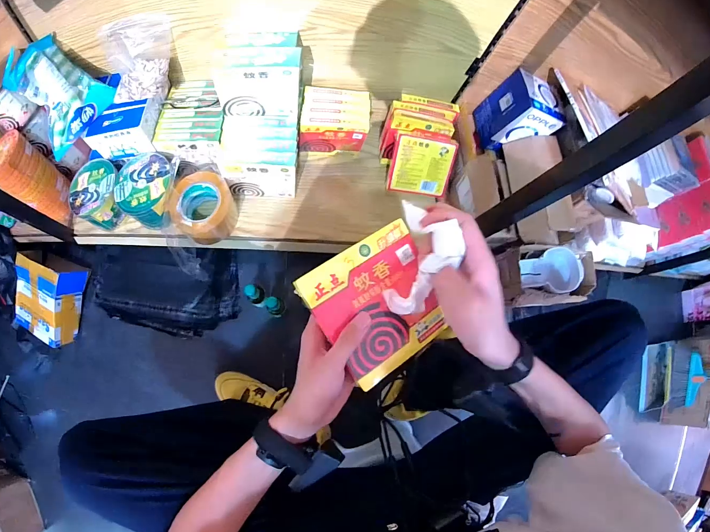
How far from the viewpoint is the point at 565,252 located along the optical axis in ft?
2.000

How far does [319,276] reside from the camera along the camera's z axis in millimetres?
312

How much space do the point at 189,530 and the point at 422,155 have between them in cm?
74.6

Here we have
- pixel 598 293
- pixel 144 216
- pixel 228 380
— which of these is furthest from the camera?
pixel 598 293

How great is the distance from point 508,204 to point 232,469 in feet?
1.627

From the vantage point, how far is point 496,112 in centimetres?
57.7

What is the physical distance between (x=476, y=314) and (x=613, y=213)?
1.708 feet

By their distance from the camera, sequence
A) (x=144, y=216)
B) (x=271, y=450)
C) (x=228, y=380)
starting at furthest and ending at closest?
(x=228, y=380) → (x=144, y=216) → (x=271, y=450)

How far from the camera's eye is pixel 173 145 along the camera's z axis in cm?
52.1

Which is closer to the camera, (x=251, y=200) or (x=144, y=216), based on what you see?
(x=144, y=216)

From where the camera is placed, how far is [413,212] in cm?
31.4

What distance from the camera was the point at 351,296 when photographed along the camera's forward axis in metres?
0.323

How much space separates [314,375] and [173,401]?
1.620 ft

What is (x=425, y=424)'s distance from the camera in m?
0.757

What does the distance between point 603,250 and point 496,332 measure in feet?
1.894

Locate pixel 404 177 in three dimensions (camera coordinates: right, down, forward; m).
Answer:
(0.107, -0.192, 0.684)

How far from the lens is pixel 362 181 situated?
707 millimetres

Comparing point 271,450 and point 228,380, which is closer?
point 271,450

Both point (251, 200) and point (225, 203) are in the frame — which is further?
point (251, 200)

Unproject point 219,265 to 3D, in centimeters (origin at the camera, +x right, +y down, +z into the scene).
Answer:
(-32.2, -0.3, 73.2)

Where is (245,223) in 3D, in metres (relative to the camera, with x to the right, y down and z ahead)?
(-0.225, -0.089, 0.649)

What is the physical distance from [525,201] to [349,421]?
57.8cm

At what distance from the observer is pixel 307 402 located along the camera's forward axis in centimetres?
29.7
